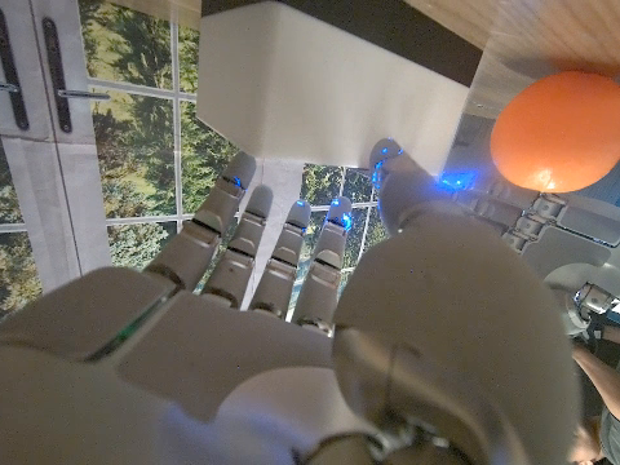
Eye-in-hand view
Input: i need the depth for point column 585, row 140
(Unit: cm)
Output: 17.6 centimetres
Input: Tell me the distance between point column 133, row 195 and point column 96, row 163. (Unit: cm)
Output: 6.6 centimetres
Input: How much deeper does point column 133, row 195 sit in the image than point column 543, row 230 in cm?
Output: 20.7 centimetres
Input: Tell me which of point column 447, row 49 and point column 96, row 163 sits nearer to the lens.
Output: Point column 447, row 49
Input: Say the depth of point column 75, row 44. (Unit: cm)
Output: 37.6 centimetres
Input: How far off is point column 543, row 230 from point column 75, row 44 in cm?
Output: 57.4 centimetres
